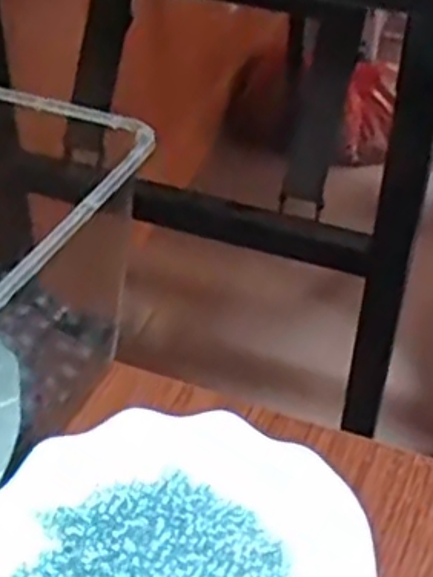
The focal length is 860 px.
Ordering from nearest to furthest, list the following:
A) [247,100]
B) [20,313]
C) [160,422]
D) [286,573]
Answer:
1. [286,573]
2. [160,422]
3. [20,313]
4. [247,100]

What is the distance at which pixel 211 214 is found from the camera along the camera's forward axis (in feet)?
2.300

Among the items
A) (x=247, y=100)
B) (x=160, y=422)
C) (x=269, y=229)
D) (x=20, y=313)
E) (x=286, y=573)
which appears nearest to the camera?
(x=286, y=573)

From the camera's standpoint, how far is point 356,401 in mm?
742

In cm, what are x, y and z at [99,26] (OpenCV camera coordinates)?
(-9.4, -20.8, 70.5)

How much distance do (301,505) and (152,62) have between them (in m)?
1.397

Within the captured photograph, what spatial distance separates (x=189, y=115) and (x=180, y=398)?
1334 millimetres

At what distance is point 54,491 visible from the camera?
1.376 feet

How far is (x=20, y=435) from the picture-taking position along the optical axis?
16.74 inches

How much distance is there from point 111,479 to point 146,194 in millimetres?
332

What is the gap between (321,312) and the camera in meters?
1.375

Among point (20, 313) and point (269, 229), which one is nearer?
point (20, 313)

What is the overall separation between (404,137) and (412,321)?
3.458 feet

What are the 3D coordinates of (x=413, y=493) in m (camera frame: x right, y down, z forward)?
(0.105, 0.109, 0.451)

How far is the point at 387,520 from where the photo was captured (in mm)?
438

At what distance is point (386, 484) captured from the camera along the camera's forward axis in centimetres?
45.5

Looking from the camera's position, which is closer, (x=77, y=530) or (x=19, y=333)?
(x=77, y=530)

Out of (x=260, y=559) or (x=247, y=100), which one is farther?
(x=247, y=100)

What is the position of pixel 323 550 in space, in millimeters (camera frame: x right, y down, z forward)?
(50, 122, 394)

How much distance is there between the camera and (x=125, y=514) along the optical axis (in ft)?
1.344

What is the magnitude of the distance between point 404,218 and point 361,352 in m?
0.135

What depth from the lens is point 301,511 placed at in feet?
1.343

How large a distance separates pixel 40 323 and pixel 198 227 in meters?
0.242
